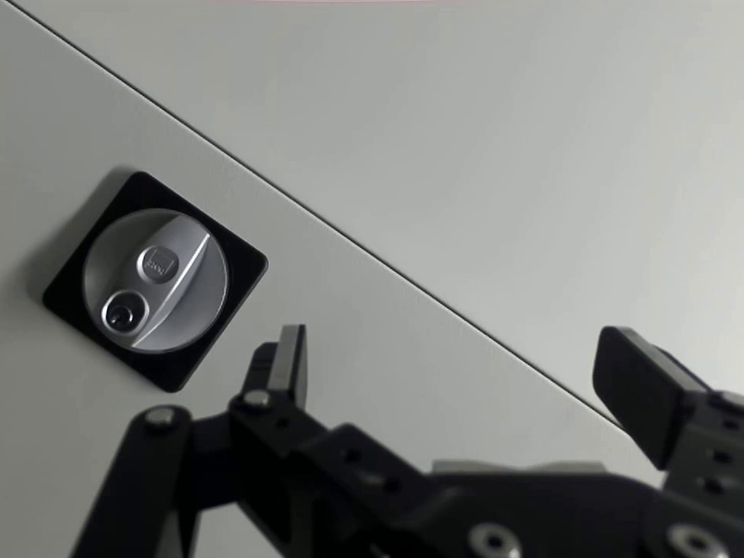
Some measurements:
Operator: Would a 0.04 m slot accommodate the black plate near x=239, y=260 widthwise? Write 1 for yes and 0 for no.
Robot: 0
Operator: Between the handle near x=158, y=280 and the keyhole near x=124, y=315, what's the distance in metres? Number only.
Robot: 0.024
